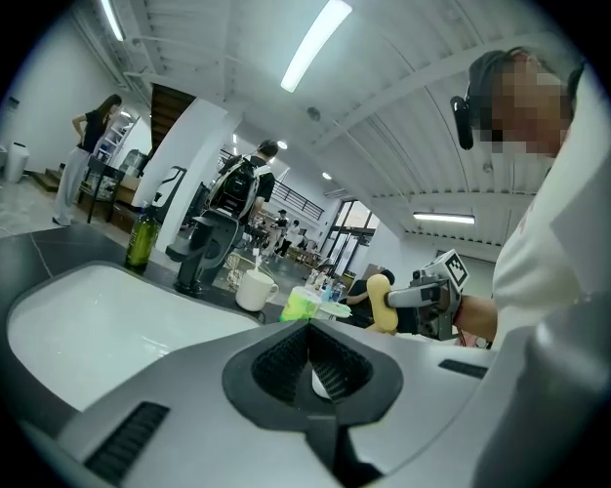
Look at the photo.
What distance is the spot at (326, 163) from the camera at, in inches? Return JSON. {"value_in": 104.7}
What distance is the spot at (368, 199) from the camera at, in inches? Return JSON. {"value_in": 130.7}
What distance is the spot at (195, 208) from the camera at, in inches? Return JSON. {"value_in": 104.2}
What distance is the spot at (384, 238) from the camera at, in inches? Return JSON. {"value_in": 190.7}
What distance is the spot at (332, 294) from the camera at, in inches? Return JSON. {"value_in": 48.1}
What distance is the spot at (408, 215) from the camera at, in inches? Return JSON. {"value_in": 127.0}
